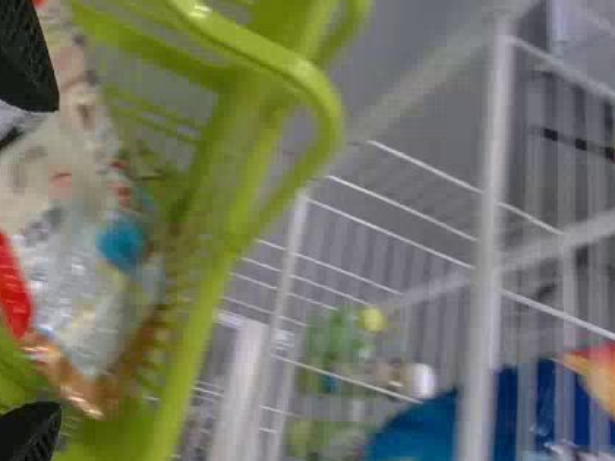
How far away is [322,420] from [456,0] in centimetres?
155.3

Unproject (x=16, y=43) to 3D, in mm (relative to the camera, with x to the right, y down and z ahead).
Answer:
(-63, -40, 123)

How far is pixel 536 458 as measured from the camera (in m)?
0.33

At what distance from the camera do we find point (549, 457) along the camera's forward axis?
0.33 meters

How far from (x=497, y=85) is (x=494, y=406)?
195mm

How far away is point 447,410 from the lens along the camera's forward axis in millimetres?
400

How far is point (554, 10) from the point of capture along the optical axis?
196.5 cm

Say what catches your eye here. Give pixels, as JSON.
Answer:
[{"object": "red-edged bag", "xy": [63, 186]}]

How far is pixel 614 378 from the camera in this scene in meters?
0.32

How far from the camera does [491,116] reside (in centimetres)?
32.2

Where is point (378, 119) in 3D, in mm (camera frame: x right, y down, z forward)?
(56, -88, 464)

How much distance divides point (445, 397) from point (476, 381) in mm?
163

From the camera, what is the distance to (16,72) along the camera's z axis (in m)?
0.13

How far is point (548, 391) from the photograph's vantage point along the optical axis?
0.34 m
